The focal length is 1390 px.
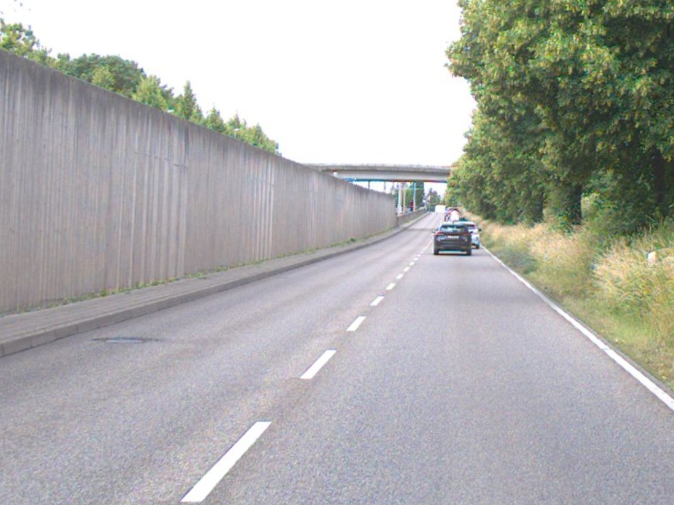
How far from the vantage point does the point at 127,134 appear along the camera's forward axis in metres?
25.2

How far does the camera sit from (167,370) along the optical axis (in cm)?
1456

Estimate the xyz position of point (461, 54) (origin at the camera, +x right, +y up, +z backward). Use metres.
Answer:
(2.59, 3.96, -28.88)

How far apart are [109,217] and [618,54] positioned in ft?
32.8

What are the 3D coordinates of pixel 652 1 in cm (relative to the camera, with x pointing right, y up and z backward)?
(595, 453, -2574)

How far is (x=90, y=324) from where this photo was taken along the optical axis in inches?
753

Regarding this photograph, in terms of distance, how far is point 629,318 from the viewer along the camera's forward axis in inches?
806

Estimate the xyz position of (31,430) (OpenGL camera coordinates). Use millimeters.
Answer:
(-2200, -1229, -10423)

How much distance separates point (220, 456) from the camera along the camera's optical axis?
30.3 ft

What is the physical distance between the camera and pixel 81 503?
25.4 feet

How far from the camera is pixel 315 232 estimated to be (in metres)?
59.8

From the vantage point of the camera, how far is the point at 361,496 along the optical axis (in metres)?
7.87

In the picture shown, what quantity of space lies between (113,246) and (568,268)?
1366cm

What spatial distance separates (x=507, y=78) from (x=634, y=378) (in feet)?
48.4

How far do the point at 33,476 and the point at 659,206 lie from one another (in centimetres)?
2130

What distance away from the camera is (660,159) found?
28.3 m

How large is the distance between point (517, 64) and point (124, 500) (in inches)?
816

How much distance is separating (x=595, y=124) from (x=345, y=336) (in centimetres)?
1036

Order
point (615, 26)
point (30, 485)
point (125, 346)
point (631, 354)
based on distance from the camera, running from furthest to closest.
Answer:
point (615, 26), point (125, 346), point (631, 354), point (30, 485)

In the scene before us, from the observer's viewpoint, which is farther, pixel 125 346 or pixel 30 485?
pixel 125 346

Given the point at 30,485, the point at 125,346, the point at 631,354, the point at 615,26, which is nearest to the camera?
the point at 30,485

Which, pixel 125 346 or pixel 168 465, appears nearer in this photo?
pixel 168 465
